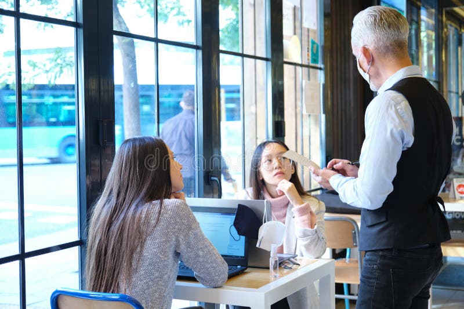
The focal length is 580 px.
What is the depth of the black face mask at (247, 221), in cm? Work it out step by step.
Edges: (248, 207), (240, 235)
Actual size: about 11.8 cm
Size in pixels = sqrt((248 - 240)^2 + (235 - 207)^2) = 29 px
Distance from the camera = focal length * actual size / size in pixels = 580 * 11.8 / 29 = 236.0 cm
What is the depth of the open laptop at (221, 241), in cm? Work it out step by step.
Edges: (194, 207), (194, 279)
Actual size: about 29.8 cm
Size in pixels = 279 - 207 = 72 px
Distance from the camera = focal length * actual size / size in pixels = 580 * 29.8 / 72 = 240.1 cm
